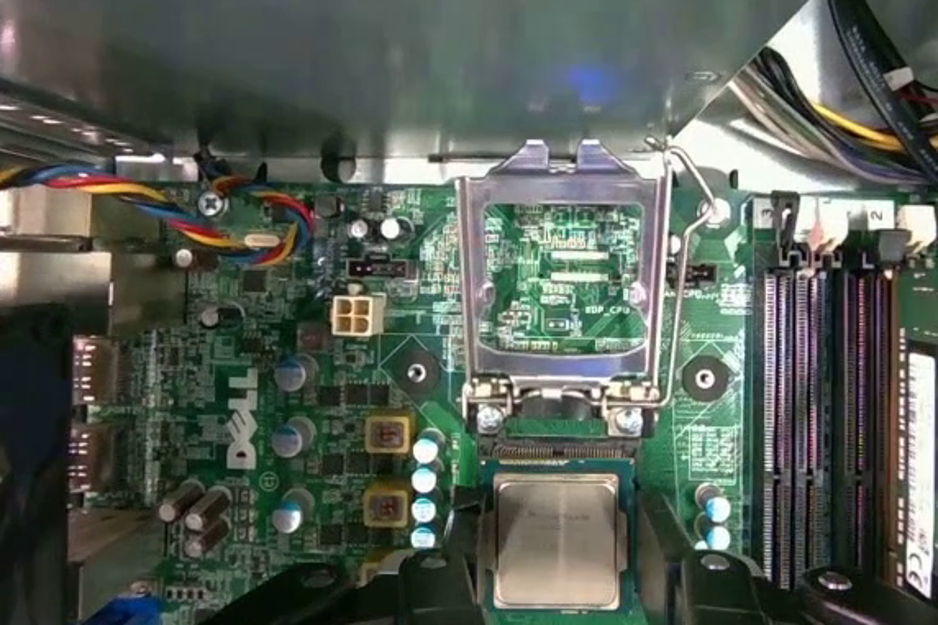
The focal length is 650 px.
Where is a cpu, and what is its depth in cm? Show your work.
Location: (558, 545)
Edges: (559, 473), (559, 609)
Size in pixels = 609 − 473 = 136 px
Actual size ≈ 3.1 cm
Depth = focal length × actual size ÷ size in pixels = 650 × 3.1 ÷ 136 = 14.8 cm
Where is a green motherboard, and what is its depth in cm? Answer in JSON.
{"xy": [327, 345], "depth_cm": 17.0}
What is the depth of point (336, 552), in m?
0.169
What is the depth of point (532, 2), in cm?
7.6
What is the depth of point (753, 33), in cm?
8.5
